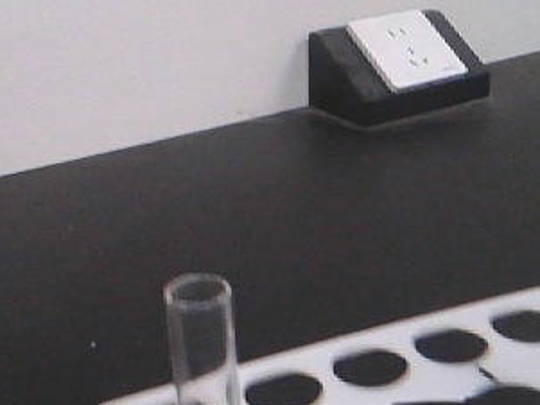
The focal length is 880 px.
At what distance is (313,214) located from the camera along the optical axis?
610mm

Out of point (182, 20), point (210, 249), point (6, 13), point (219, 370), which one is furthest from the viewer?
point (182, 20)

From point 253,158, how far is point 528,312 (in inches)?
17.12

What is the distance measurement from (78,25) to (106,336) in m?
0.317

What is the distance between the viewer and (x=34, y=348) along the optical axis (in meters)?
0.464

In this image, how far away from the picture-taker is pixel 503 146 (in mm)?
714

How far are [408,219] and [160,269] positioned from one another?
0.172 m

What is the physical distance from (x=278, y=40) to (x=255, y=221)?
0.258 metres

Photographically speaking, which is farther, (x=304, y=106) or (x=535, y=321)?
(x=304, y=106)

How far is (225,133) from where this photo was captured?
773 mm

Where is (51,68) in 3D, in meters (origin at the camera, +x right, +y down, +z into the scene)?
(-0.171, -0.105, 0.701)

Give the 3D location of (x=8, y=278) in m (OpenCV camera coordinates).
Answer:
(-0.160, 0.047, 0.541)

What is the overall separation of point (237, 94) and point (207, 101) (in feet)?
0.103

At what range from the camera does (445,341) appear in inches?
11.13

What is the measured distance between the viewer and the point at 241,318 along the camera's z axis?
19.08 inches

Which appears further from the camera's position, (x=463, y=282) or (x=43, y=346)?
(x=463, y=282)

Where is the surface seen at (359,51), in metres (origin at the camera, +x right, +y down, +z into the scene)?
(0.081, -0.136, 0.798)

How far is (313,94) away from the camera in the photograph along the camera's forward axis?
2.714 feet

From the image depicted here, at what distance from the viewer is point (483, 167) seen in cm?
67.4

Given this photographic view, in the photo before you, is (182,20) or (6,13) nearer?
(6,13)

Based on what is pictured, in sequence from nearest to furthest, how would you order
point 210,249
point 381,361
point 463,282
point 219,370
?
point 219,370 → point 381,361 → point 463,282 → point 210,249

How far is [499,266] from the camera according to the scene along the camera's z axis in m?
0.527

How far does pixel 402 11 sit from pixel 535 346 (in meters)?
0.620
